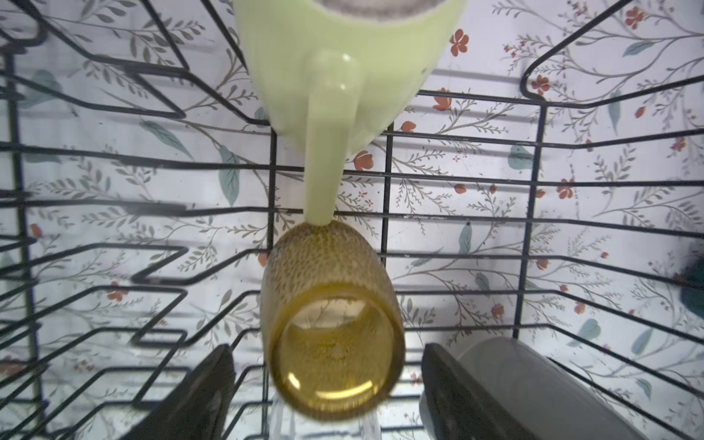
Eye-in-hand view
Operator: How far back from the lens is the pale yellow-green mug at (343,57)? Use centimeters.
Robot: 6.0 cm
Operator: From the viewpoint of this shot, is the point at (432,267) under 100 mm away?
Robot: no
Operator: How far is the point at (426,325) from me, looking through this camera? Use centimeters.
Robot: 20.6 cm
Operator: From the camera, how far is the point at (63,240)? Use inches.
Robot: 6.9 in
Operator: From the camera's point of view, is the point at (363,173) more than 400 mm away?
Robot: no
